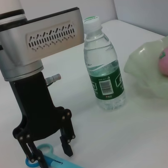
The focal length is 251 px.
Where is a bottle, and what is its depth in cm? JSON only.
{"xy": [102, 73], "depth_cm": 44.9}
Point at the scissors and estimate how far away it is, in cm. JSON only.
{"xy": [65, 166], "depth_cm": 40.2}
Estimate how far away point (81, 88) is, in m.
0.599
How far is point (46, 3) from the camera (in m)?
0.846
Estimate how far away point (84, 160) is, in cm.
41.1
